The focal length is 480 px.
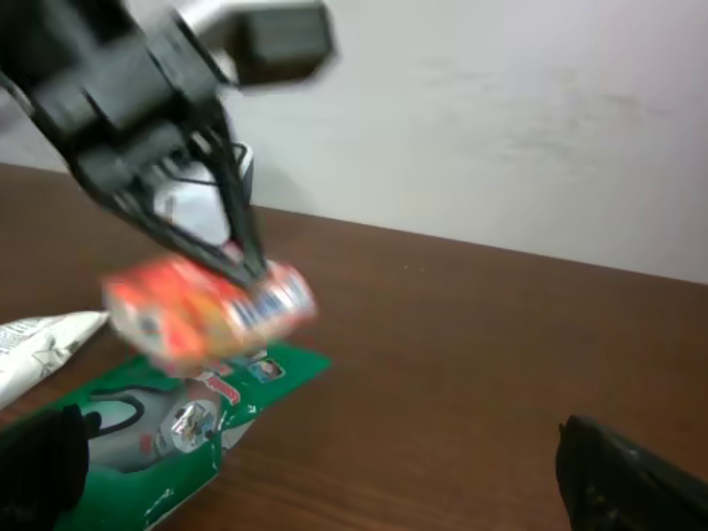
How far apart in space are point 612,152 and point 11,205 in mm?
719

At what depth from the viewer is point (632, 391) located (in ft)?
1.361

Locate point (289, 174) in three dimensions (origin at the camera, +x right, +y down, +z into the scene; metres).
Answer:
(-0.086, -0.120, 0.629)

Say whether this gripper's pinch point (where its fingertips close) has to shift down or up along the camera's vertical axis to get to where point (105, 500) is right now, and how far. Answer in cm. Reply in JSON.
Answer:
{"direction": "down", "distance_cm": 8.2}

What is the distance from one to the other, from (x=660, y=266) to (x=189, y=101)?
2.035 ft

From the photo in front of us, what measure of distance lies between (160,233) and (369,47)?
0.431 meters

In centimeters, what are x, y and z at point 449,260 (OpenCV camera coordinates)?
(11.2, -0.6, 58.3)

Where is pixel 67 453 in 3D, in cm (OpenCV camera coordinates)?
(-5.6, 3.7, 8.9)

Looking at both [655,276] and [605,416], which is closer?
[605,416]

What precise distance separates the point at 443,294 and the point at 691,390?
22.2cm

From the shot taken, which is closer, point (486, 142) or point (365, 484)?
point (365, 484)

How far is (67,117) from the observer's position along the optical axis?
15.4cm

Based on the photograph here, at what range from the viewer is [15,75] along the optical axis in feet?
0.570

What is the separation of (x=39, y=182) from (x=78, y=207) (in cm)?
11.2

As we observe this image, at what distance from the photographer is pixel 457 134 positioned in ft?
1.879

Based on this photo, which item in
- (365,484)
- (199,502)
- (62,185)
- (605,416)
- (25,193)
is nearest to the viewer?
(199,502)

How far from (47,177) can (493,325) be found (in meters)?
0.631

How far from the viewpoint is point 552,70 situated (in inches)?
20.74

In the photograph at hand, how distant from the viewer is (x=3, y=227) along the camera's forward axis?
20.02 inches

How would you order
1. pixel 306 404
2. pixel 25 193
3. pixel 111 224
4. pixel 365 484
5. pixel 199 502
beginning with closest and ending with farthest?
1. pixel 199 502
2. pixel 365 484
3. pixel 306 404
4. pixel 111 224
5. pixel 25 193

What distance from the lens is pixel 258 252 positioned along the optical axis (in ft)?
0.704

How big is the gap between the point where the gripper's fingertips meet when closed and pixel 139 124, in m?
0.138

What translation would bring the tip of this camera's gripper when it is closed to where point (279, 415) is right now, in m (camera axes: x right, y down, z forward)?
(-0.043, 0.070, 0.236)

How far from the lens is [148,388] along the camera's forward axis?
1.028 ft

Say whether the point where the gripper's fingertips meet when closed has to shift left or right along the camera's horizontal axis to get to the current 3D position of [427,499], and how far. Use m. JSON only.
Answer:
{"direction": "right", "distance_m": 0.052}

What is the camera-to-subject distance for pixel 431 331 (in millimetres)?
449

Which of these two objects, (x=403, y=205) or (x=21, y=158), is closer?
(x=403, y=205)
